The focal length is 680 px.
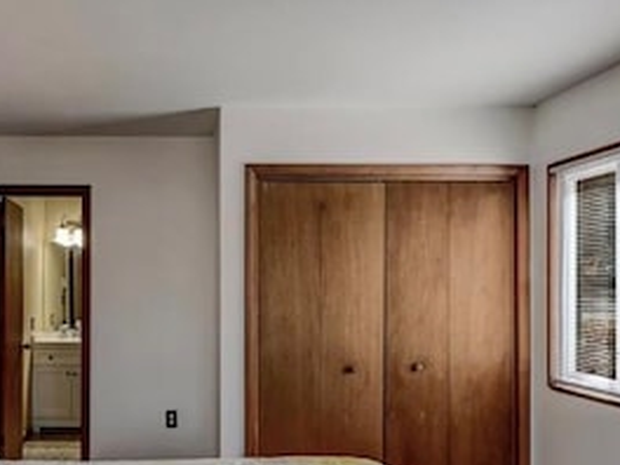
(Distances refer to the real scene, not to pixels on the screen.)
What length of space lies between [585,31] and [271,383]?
7.55ft

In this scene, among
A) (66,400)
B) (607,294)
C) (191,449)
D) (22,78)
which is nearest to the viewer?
(22,78)

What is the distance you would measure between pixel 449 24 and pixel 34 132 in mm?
2803

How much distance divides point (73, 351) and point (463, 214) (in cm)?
368

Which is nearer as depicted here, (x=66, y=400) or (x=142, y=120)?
(x=142, y=120)

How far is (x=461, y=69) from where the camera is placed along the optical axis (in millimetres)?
3468

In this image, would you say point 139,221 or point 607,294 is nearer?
point 607,294

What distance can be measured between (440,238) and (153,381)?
2.09 metres

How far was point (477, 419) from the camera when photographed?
13.7ft

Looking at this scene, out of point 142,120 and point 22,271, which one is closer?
point 142,120

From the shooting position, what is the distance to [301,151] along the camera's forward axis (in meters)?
4.04

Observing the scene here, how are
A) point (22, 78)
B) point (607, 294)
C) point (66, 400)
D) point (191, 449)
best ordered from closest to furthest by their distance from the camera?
1. point (22, 78)
2. point (607, 294)
3. point (191, 449)
4. point (66, 400)

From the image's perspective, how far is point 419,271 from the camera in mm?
4139

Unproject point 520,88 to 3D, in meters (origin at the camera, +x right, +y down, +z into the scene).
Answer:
(1.04, -0.74, 3.87)

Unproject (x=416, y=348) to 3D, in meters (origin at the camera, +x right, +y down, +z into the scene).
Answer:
(0.58, 0.68, 4.11)

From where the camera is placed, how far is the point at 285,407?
12.9 feet

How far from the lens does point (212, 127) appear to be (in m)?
4.45

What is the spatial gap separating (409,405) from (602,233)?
136 centimetres

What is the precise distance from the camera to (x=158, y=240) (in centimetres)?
462

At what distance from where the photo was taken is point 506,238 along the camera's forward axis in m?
4.25

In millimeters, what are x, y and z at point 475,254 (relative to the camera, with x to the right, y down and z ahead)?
(916, 142, 4214)

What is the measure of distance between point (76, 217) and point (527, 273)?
4.19 meters

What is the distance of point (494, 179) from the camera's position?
426 centimetres
